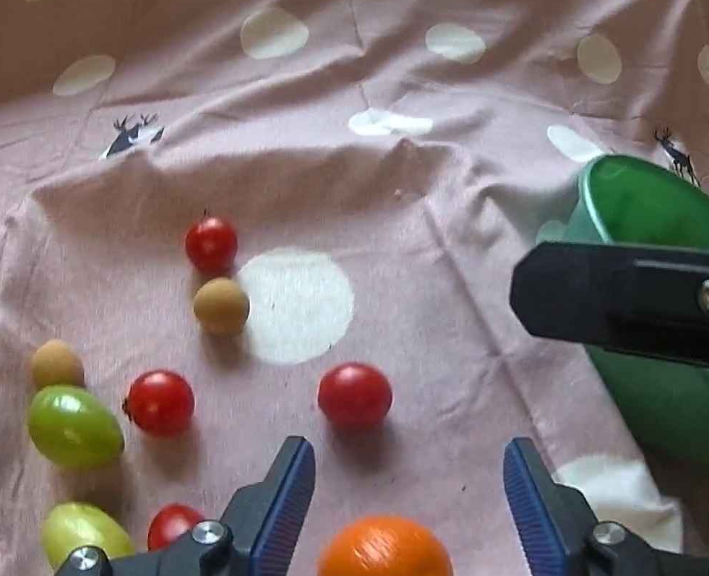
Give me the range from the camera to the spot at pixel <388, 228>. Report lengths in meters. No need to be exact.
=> Looks like 0.26 meters.
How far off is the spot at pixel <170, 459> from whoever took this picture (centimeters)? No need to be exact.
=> About 17 centimeters from the camera.
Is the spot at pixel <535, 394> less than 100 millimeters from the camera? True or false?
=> False
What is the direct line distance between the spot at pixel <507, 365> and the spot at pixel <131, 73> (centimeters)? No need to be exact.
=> I get 41 centimeters.
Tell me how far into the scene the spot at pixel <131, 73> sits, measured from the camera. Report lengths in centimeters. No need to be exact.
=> Depth: 35 centimeters.
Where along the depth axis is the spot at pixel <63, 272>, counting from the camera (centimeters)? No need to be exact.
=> Looks like 20 centimeters.
